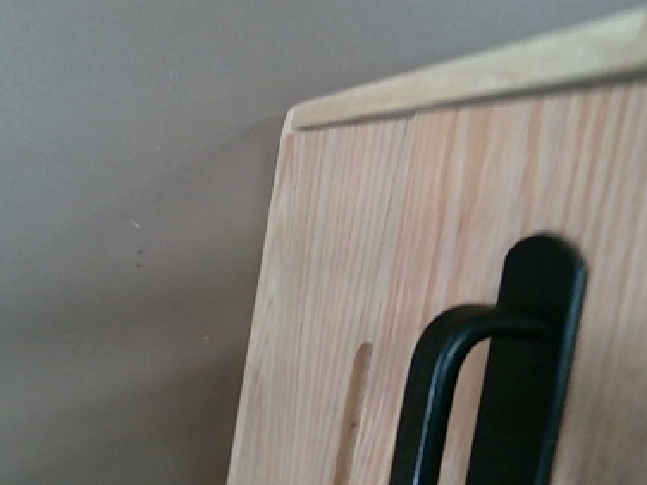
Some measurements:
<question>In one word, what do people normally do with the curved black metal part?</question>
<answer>Pull</answer>
<question>Is the spot at (217, 243) more in the foreground than the spot at (556, 423)?</question>
<answer>no</answer>
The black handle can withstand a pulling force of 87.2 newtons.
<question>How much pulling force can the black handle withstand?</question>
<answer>87.2 newtons</answer>
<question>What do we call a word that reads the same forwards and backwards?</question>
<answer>A word that reads the same forwards and backwards is called a palindrome.</answer>
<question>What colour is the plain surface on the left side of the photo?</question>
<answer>The plain surface on the left is grey.</answer>
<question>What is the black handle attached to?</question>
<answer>The black handle is attached to a light wooden panel.</answer>
<question>If I'm looking through this camera, how far away is the spot at (348, 317)? Answer in a sentence.</question>
<answer>From the viewpoint of this photo, the spot at (348, 317) is 10.7 inches away.</answer>
<question>I want to know how far the spot at (455, 435) is from the camera. Answer in a sentence.</question>
<answer>Relative to the camera, the spot at (455, 435) sits at a depth of 7.3 inches.</answer>
